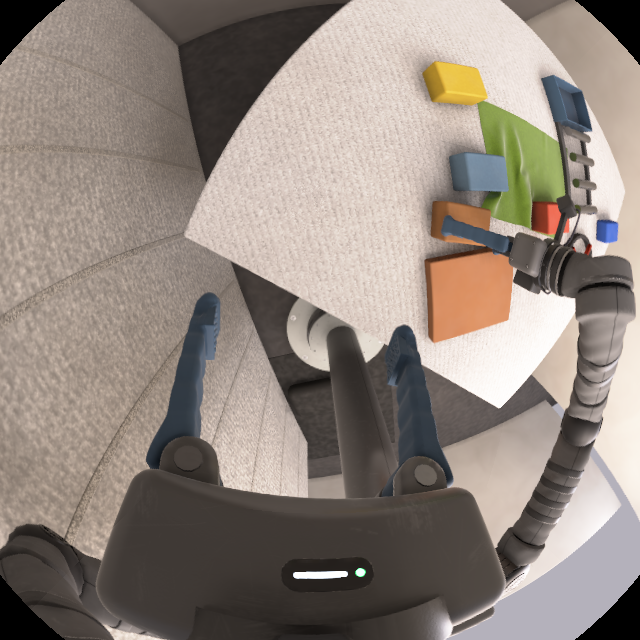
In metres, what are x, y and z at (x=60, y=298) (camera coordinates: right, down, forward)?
(-0.434, -0.036, 0.246)

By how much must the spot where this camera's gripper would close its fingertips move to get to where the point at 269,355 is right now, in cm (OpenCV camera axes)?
(-27.8, 19.6, 119.7)

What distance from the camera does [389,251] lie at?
1.403 feet

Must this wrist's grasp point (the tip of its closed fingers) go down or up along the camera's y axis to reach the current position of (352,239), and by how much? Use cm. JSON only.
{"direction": "up", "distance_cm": 14.7}

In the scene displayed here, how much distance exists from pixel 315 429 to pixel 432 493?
5.843 ft

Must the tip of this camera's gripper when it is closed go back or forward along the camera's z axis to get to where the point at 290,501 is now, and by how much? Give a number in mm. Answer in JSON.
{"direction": "back", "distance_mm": 129}

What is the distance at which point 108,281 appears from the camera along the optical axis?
14.66 inches

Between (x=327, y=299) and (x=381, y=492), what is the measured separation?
40.1 centimetres

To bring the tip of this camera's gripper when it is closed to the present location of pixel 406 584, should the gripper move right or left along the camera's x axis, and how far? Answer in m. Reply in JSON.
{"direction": "right", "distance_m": 0.028}

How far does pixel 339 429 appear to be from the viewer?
2.203ft

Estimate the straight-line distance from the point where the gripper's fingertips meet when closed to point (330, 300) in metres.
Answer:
0.29

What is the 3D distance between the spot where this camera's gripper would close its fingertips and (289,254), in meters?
0.28

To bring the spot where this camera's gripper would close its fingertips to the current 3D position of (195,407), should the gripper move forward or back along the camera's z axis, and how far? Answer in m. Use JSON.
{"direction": "back", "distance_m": 0.095}

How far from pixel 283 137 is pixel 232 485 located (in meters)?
0.90

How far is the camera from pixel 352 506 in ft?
0.16

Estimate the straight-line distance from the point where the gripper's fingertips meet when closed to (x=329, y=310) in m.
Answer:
0.30

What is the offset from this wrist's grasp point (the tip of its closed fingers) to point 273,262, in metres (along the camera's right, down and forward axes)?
(-0.074, -0.109, 0.252)

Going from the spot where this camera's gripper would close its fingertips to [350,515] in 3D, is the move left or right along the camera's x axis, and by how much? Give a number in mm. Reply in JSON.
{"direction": "right", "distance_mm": 17}

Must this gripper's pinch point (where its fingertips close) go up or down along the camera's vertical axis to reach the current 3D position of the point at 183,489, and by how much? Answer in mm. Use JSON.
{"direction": "down", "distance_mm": 34}

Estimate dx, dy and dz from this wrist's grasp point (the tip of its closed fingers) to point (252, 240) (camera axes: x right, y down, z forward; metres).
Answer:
(-0.110, -0.146, 0.232)
